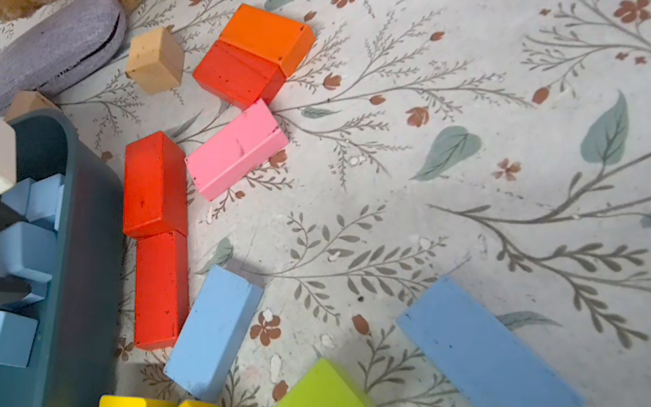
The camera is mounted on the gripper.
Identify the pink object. It is a pink rectangular toy block.
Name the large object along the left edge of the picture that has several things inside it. It is a dark blue-teal bin holding toy blocks.
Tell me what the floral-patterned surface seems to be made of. It seems to be made of fabric, like a printed cloth.
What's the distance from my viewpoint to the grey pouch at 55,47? 12.9 in
